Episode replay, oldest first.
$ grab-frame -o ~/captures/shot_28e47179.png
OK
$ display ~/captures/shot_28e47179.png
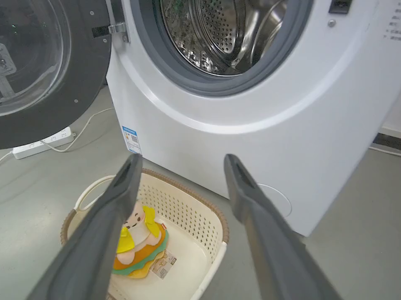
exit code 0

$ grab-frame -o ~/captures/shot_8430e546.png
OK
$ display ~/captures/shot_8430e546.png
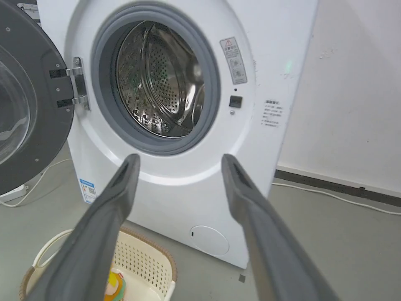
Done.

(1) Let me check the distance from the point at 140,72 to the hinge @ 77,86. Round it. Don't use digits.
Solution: Twenty-two centimetres
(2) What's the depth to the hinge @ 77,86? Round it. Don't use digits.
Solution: Fifty centimetres
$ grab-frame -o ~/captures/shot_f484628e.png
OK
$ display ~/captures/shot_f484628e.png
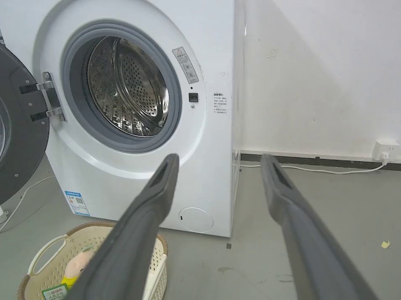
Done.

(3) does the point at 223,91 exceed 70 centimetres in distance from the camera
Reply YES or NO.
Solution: NO
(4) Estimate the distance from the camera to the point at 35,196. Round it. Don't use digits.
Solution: Ninety-eight centimetres
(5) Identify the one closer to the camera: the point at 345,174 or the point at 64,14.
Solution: The point at 64,14
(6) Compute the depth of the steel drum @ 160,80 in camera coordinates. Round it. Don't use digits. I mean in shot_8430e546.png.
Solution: Seventy-nine centimetres
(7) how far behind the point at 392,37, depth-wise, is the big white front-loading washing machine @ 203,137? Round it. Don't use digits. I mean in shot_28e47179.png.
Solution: Twenty-five centimetres
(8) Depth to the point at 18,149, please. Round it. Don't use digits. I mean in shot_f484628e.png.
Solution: Fifty-five centimetres
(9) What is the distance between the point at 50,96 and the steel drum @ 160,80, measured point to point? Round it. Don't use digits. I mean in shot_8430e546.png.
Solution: Forty-two centimetres
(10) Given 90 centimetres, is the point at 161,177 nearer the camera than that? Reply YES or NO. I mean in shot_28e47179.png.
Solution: YES
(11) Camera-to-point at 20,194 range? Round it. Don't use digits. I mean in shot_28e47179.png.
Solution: Sixty-two centimetres
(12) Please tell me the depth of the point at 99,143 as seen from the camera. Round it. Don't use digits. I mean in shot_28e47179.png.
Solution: Eighty-three centimetres
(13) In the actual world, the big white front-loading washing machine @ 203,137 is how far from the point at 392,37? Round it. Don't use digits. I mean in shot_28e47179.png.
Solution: Thirty-four centimetres
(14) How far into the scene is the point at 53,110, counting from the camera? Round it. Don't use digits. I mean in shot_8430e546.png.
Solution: Forty-seven centimetres
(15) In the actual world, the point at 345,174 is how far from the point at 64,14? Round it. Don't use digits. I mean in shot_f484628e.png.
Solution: One hundred twenty-one centimetres
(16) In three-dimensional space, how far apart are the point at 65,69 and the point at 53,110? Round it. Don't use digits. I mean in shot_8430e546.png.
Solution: Eleven centimetres
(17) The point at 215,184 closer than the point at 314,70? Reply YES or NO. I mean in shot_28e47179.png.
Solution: NO
